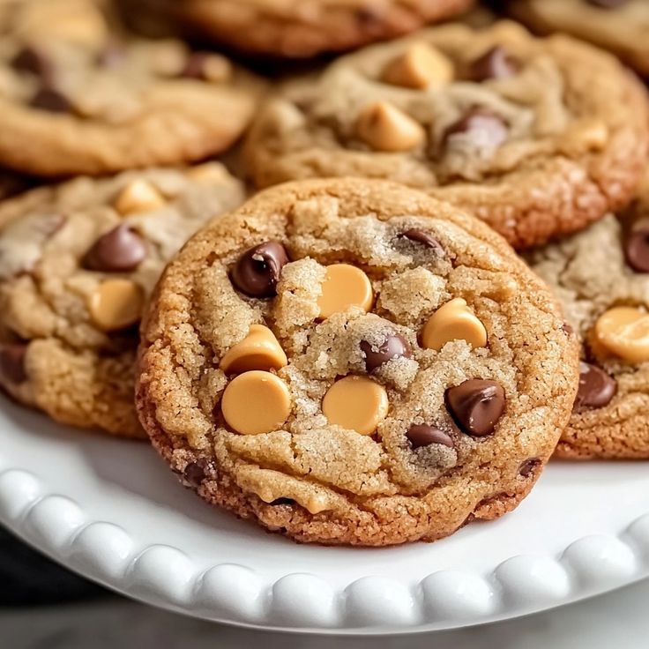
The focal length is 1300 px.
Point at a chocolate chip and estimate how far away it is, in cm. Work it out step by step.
Location: (116, 251)
Opposite edges: (84, 263), (145, 242)
Apparent size = √((145 − 84)² + (263 − 242)²) = 65 px
Physical size ≈ 1.2 cm
Distance from the camera = focal length × physical size / apparent size = 1300 × 1.2 / 65 = 24.0 cm
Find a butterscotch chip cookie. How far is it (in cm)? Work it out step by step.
Location: (355, 366)
Opposite edges: (144, 341), (574, 391)
Apparent size = √((574 − 144)² + (391 − 341)²) = 433 px
Physical size ≈ 7.2 cm
Distance from the camera = focal length × physical size / apparent size = 1300 × 7.2 / 433 = 21.6 cm
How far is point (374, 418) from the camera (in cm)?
21.2
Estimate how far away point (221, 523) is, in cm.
21.6
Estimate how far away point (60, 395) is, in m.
0.233
